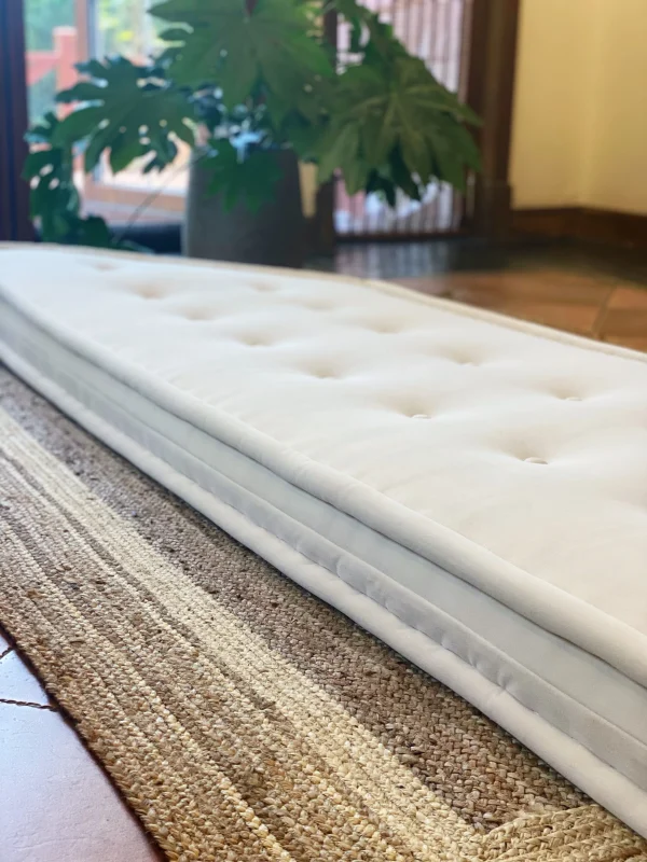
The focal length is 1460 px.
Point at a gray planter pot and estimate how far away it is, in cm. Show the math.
Pixel: (245, 224)
Edge pixels: (183, 225), (303, 219)
Size in pixels = sqrt((303 - 183)^2 + (225 - 219)^2) = 120 px
True size: about 30.2 cm
Distance from the camera = focal length * true size / size in pixels = 1460 * 30.2 / 120 = 367.4 cm
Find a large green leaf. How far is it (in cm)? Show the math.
Pixel: (397, 127)
Edge pixels: (336, 109), (477, 151)
Size in pixels = sqrt((477 - 336)^2 + (151 - 109)^2) = 147 px
True size: about 32.7 cm
Distance from the camera = focal length * true size / size in pixels = 1460 * 32.7 / 147 = 324.8 cm
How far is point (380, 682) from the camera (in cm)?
188.9
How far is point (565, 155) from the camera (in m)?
4.795
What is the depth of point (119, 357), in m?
2.283
